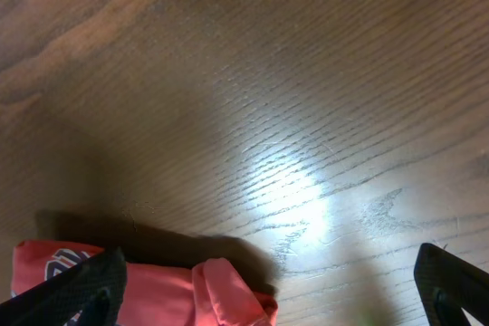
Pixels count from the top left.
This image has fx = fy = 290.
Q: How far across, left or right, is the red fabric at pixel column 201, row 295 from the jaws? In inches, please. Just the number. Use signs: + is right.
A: -2.0
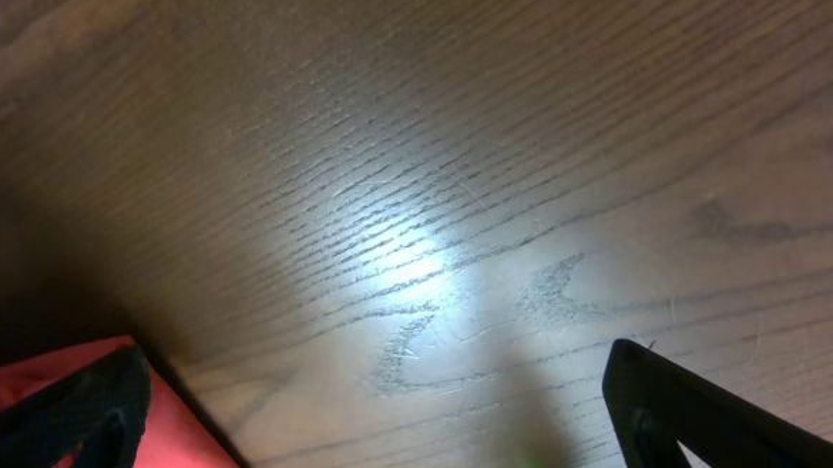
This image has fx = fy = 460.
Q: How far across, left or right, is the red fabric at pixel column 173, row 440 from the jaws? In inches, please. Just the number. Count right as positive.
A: -4.5
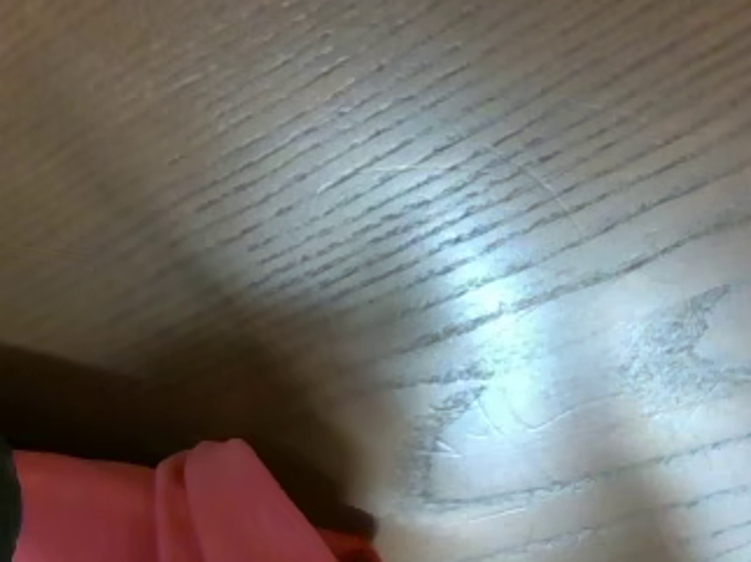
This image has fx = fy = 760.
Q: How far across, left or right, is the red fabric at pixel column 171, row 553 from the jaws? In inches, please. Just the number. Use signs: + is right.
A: -2.4
